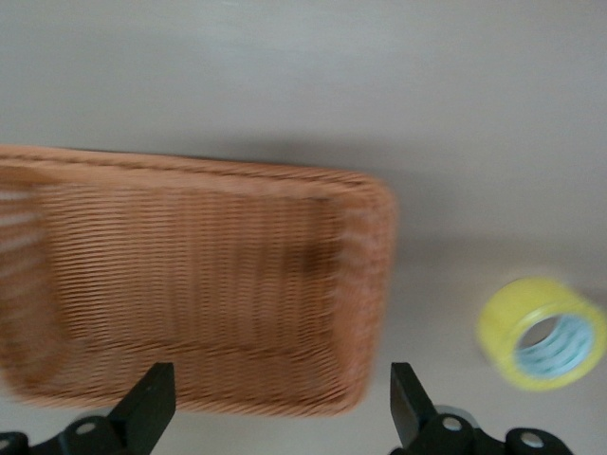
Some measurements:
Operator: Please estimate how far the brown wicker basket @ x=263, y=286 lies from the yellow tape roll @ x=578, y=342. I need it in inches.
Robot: Approximately 13.1 inches.
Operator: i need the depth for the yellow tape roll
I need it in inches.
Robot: Approximately 14.9 inches.
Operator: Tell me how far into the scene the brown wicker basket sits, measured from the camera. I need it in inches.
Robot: Approximately 14.6 inches.
